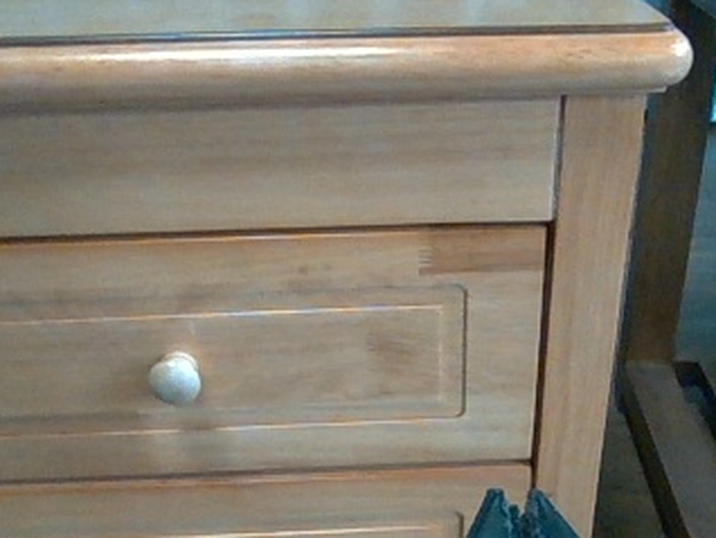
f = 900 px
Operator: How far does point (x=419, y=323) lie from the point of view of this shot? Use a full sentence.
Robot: The estimated depth of point (x=419, y=323) from the camera is 0.455 m.
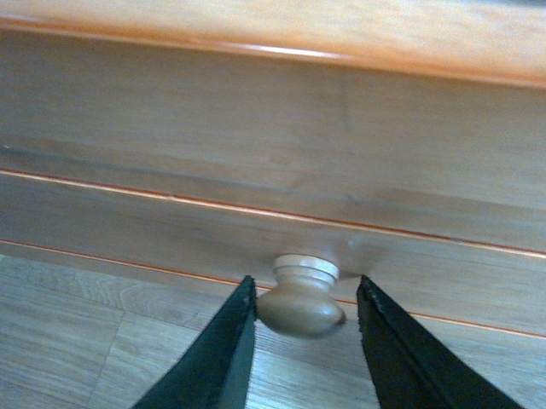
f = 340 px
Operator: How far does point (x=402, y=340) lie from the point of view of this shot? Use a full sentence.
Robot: The estimated depth of point (x=402, y=340) from the camera is 0.071 m.
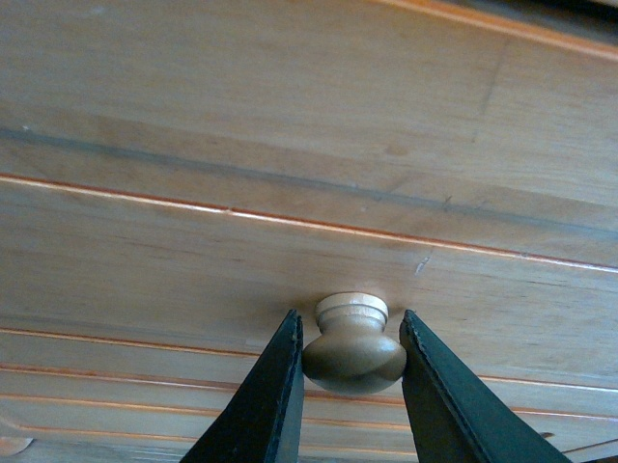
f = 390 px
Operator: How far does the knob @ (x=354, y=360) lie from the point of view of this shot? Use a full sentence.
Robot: The estimated depth of the knob @ (x=354, y=360) from the camera is 0.083 m.
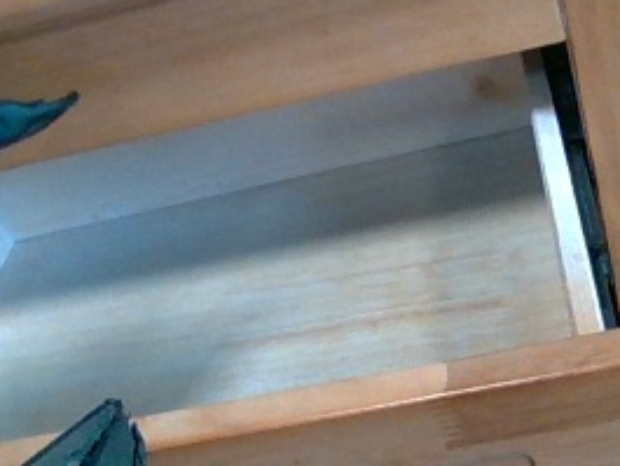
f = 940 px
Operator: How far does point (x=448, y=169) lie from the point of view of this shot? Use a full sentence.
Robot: The estimated depth of point (x=448, y=169) from the camera is 0.520 m.
